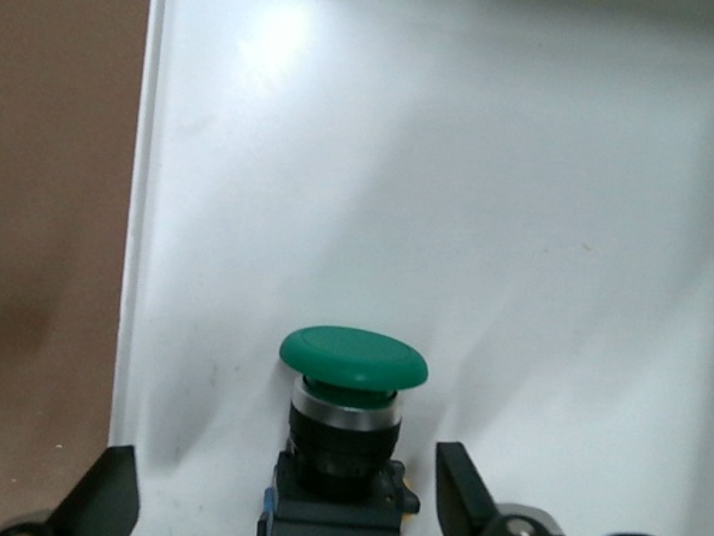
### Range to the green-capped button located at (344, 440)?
15.7 centimetres

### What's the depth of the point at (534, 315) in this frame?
21.7 centimetres

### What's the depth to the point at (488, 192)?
21.2 centimetres

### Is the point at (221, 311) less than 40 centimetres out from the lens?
yes

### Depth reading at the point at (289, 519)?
15.1 centimetres

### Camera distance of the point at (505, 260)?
21.4 centimetres

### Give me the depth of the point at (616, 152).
21.5 centimetres

